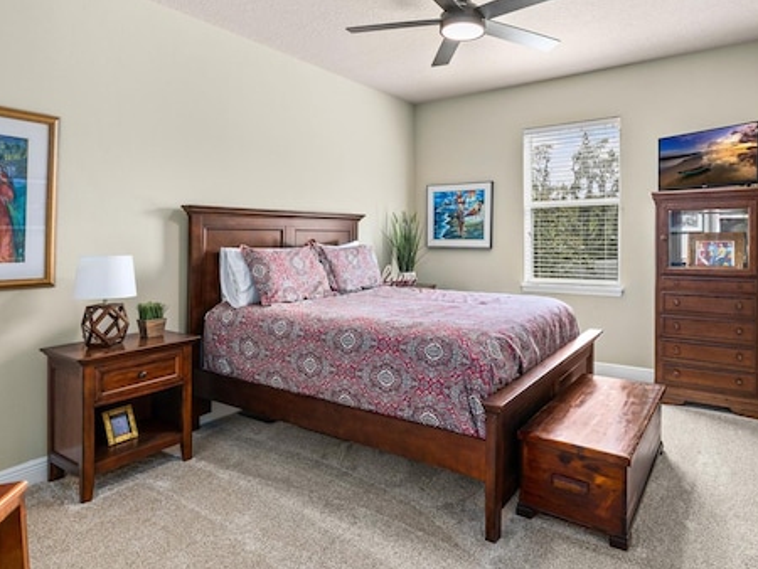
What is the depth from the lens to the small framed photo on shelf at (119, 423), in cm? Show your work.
Opposite edges: (115, 407), (123, 443)
Physical span across the line of sight ≈ 20.6 cm
Span in pixels = √((123 - 115)² + (443 - 407)²) = 37 px
Focal length ≈ 510 px
Depth = focal length · physical span / span in pixels = 510 · 20.6 / 37 = 283.9 cm
